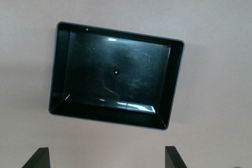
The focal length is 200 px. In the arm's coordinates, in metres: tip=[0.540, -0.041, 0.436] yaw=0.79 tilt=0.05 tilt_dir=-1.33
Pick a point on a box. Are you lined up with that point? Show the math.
Box: at (175, 82)
Going straight down, the gripper lands at: (119, 75)
Offset right in the picture ≈ 0.152 m
Offset up in the picture ≈ -0.011 m
Picture right, in the arm's axes = (cos(yaw), sin(yaw)) = (cos(0.79), sin(0.79)) = (0.704, 0.710)
Picture up, in the arm's axes = (-sin(yaw), cos(yaw)) = (-0.710, 0.704)
Move = offset right · picture right + offset up · picture up = 0.152 · (0.704, 0.710) + (-0.011) · (-0.710, 0.704) = (0.115, 0.100) m
Target = tip + move = (0.540, -0.041) + (0.115, 0.100) = (0.655, 0.059) m
Distance to move = √(0.115² + 0.100²) = 0.152 m
Lined up (within 0.02 m)? 0.152 ≥ 0.02, so no
